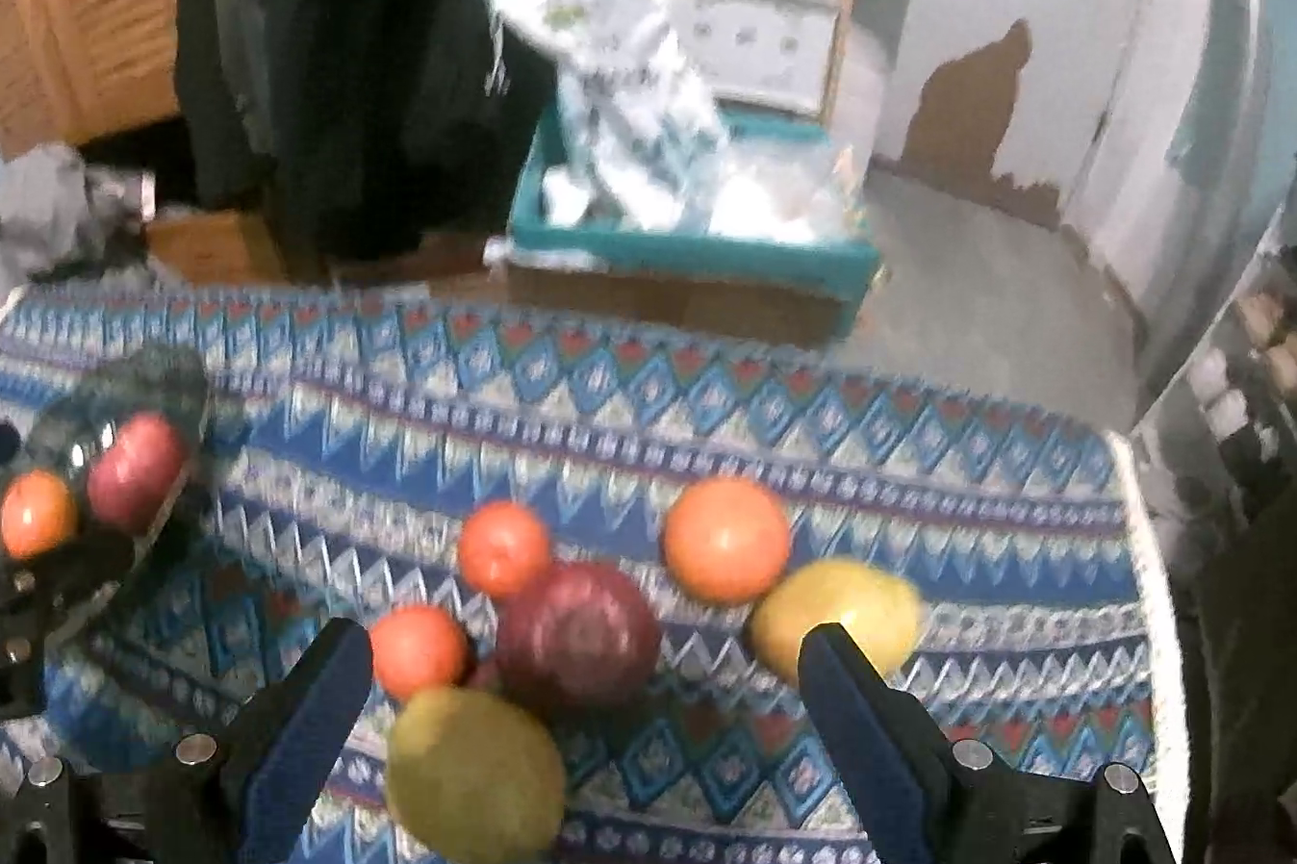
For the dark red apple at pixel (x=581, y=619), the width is 6.7 cm.
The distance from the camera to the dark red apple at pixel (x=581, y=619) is 22.6 cm.
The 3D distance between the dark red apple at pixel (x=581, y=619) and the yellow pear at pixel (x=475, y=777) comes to 7.4 cm.
